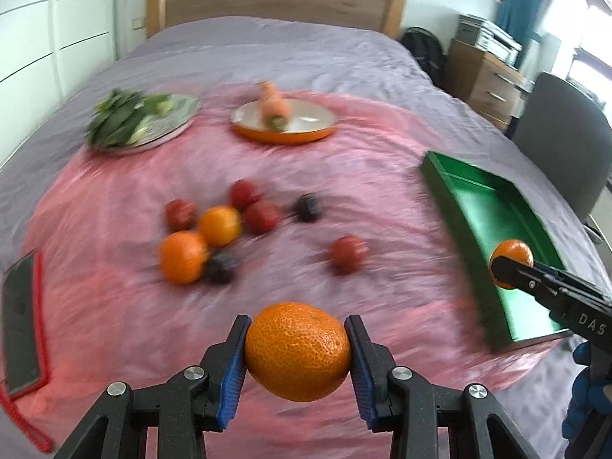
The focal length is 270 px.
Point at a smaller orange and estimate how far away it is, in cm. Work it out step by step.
Location: (221, 226)
Edges: (209, 208), (232, 243)
Size in the image = √((232 − 209)² + (243 − 208)²) = 42 px
True size ≈ 3.9 cm
Depth = focal length × true size ÷ size in the image = 270 × 3.9 ÷ 42 = 25.1 cm
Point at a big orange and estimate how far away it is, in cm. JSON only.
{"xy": [184, 257], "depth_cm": 20.0}
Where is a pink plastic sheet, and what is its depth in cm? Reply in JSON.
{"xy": [121, 308], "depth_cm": 18.0}
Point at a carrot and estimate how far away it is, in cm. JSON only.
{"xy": [274, 106], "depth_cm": 35.1}
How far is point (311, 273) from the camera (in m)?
0.225
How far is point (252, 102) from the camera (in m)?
0.430
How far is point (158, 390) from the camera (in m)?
0.069
